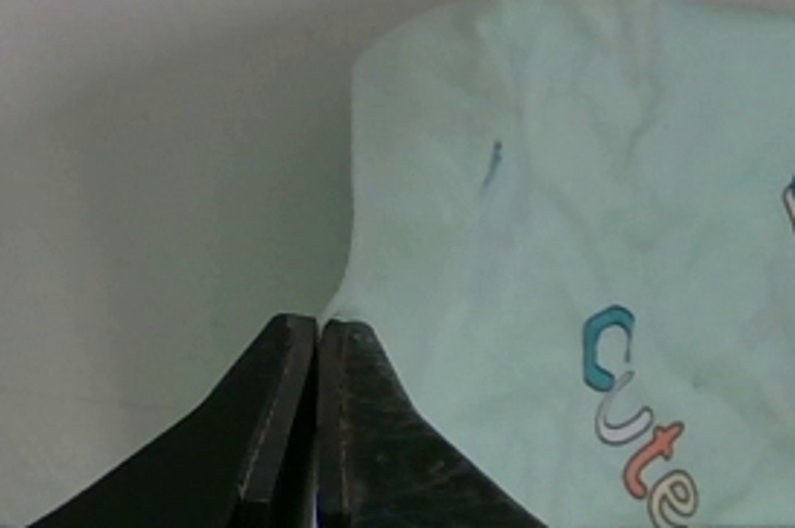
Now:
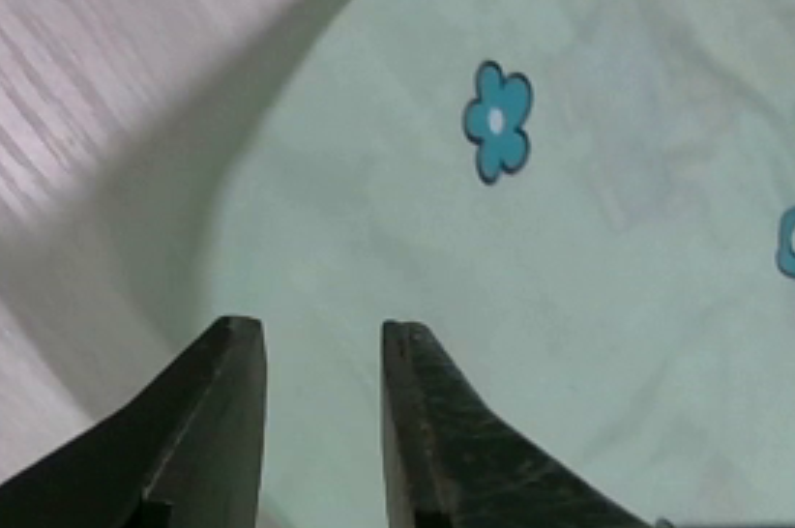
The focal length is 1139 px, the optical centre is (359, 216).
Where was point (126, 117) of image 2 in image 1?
out of view
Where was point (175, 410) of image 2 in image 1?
on the gripper
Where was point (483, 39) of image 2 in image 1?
hidden
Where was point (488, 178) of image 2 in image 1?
out of view
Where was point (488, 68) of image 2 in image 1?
hidden
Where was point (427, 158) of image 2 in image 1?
out of view
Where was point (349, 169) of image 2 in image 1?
out of view
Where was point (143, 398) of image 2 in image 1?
on the gripper
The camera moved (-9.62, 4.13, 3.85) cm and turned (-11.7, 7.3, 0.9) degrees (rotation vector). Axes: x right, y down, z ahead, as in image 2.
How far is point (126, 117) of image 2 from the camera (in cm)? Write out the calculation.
In image 1: out of view, so can't triangulate
Depth by eye ≈ 18.1 cm
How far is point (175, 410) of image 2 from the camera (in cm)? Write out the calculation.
In image 1: it moves with the camera, so can't triangulate
Depth by eye ≈ 10.8 cm
